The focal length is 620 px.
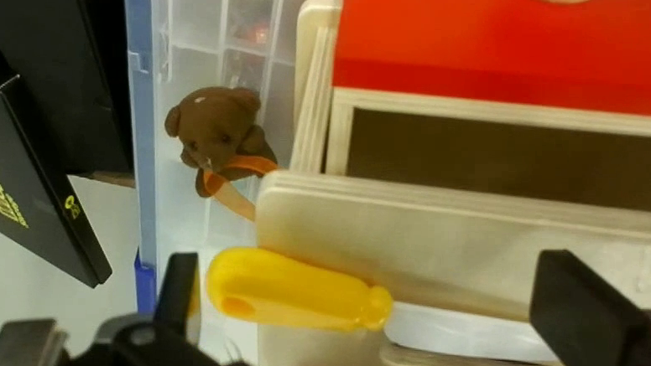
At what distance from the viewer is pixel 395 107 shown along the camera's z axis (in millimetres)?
153

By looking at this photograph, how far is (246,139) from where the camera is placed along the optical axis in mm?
275

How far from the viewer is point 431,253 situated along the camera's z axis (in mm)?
173

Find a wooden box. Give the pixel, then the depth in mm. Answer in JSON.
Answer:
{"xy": [462, 252], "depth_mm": 171}

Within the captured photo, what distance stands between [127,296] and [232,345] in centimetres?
75.6

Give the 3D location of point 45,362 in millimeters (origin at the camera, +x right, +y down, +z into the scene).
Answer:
(-46, 30, 97)

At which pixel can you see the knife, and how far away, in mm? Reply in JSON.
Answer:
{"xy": [294, 291], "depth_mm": 174}

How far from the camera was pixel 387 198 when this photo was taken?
0.531ft

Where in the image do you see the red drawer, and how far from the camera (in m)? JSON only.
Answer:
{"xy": [545, 52], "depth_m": 0.153}

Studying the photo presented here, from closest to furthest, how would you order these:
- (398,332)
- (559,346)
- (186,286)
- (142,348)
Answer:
(142,348) → (186,286) → (559,346) → (398,332)

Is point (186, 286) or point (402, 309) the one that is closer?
point (186, 286)

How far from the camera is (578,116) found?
0.492ft

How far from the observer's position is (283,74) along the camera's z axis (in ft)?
0.910

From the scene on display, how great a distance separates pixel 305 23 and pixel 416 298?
0.108m

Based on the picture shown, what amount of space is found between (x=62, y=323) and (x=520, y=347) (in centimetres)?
107.6

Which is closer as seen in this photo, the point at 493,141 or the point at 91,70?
the point at 493,141

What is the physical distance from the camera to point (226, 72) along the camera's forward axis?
27.8 centimetres

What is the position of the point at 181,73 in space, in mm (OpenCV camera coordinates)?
(-66, -51, 281)

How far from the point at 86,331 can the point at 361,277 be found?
3.438 feet

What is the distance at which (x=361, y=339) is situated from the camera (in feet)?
0.673
